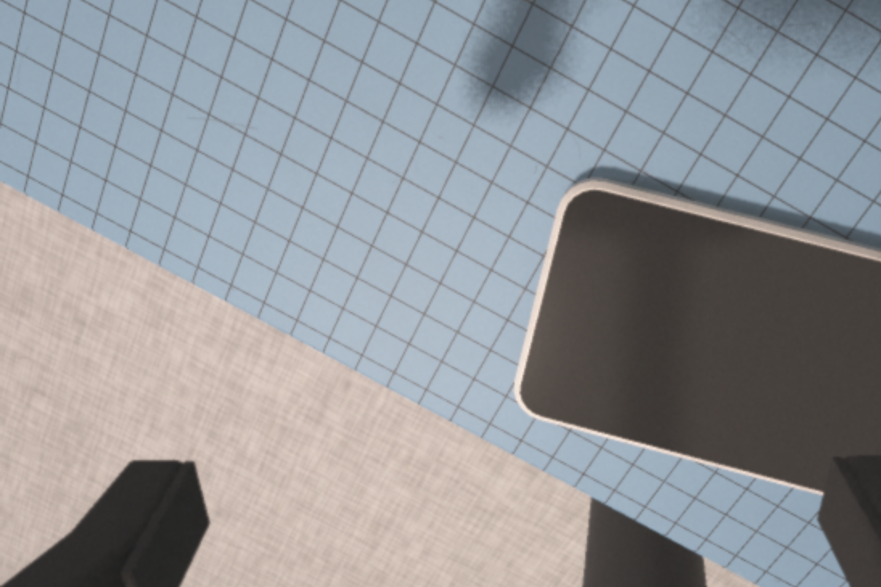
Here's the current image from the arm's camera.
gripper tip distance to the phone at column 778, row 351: 4.8 in
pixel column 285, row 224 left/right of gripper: Left
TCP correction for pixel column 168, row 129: Left: 4.0 in, up: 1.0 in
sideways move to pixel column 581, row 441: Right: 0.9 in
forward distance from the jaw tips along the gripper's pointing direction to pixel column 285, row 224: 4.9 in
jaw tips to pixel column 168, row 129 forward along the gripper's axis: 5.2 in
